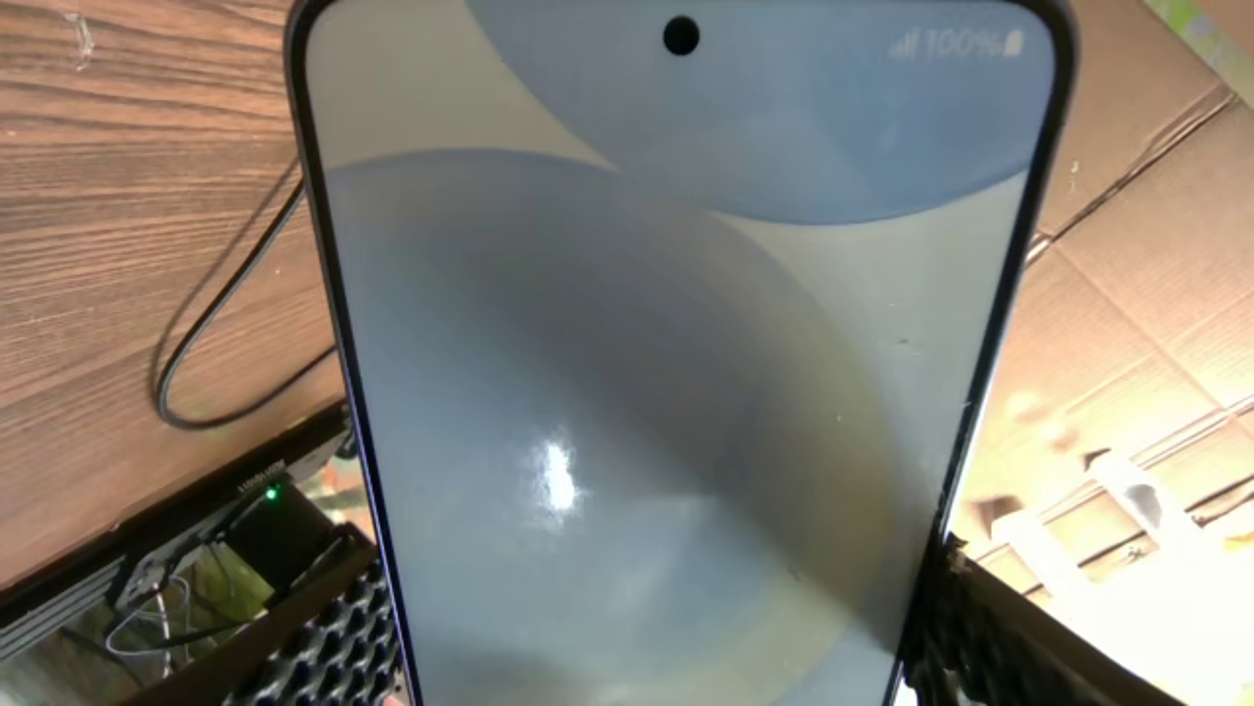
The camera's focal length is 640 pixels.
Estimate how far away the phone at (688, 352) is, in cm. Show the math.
Actual span ≈ 7.6 cm
Opposite edges: (343, 352), (996, 352)
Apparent span = 996 − 343 = 653 px
Depth = focal length × actual span / apparent span = 640 × 7.6 / 653 = 7.4 cm
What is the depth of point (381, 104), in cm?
6.4
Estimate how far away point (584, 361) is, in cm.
7.6
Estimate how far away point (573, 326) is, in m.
0.07
